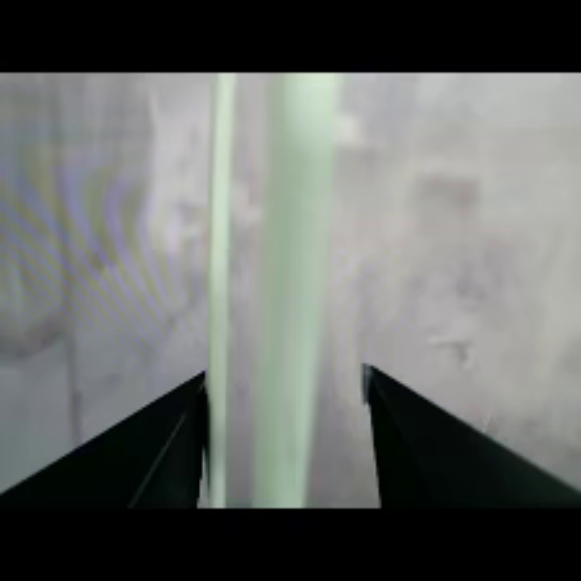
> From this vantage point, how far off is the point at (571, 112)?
Approximately 17.3 cm.
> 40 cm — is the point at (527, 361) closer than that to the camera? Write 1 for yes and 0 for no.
1
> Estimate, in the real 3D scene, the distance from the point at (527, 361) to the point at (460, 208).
They're about 5.2 cm apart.
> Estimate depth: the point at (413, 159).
It's about 18.6 cm away.
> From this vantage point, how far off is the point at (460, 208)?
It's roughly 18.5 cm from the lens.
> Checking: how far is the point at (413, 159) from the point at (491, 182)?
That's roughly 2.3 cm.
